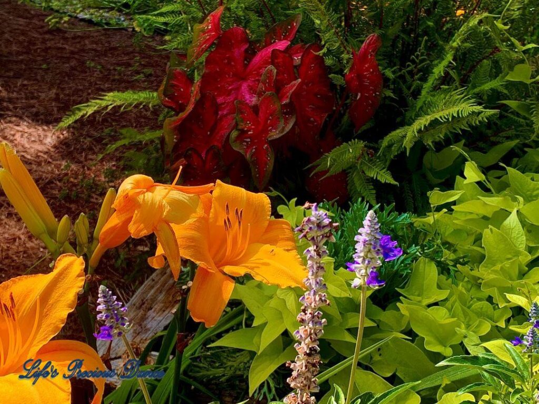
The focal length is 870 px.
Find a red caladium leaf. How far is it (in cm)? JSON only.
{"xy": [312, 95], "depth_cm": 159.1}
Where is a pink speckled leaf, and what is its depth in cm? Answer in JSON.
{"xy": [365, 82], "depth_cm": 156.9}
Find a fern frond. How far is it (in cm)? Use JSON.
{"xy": [439, 120], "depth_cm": 154.0}
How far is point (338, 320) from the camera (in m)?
1.227
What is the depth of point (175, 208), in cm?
98.4
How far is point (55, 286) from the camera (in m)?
0.970
